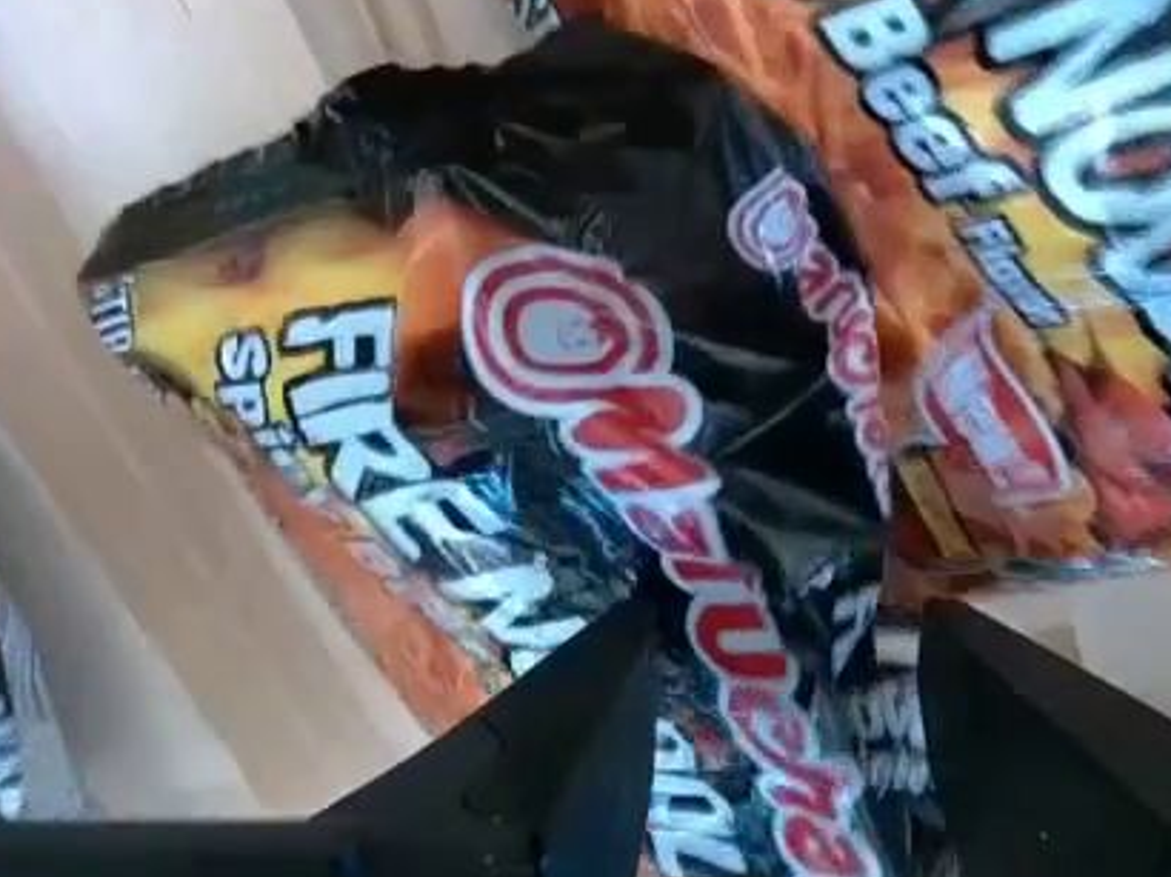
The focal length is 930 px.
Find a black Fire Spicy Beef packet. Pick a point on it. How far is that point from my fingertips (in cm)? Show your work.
Where the fingertips would meet: pixel (794, 641), depth: about 10.9 cm
Black Fire Spicy Beef packet: pixel (506, 301), depth: about 9.3 cm
Forward = object depth - fingertip depth = 9.3 - 10.9 = -1.6 cm
Right of the fingertips: about -3.1 cm
Down from the fingertips: about -3.7 cm
Total distance = sqrt(forward^2 + right^2 + down^2) = sqrt((-1.6)^2 + (-3.1)^2 + (-3.7)^2) = 5.1 cm
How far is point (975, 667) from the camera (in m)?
0.086
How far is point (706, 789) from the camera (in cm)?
10.7
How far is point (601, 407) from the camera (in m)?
0.093
